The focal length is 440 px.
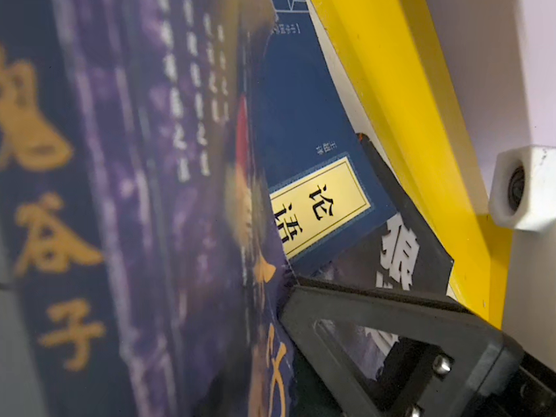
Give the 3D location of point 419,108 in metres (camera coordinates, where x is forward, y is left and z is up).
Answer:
(0.414, -0.133, 0.086)

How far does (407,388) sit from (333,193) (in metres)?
0.10

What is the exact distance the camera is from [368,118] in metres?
0.34

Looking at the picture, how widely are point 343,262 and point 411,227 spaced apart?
0.10 m

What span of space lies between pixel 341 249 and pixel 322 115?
0.07 metres

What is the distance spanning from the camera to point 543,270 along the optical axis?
0.18m

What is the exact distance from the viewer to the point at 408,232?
32.2 centimetres

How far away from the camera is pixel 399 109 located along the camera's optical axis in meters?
0.37

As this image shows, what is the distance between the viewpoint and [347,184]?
24.3cm

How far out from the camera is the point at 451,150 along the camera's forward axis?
0.49 metres

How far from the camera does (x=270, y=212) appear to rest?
18.0 centimetres

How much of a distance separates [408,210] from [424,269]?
0.05m

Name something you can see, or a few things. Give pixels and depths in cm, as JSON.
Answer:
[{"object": "black-covered paperback", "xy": [398, 260], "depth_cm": 30.7}]

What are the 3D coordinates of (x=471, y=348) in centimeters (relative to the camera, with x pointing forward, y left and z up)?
(15.2, -7.0, -4.7)

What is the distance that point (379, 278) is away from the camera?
28.3cm
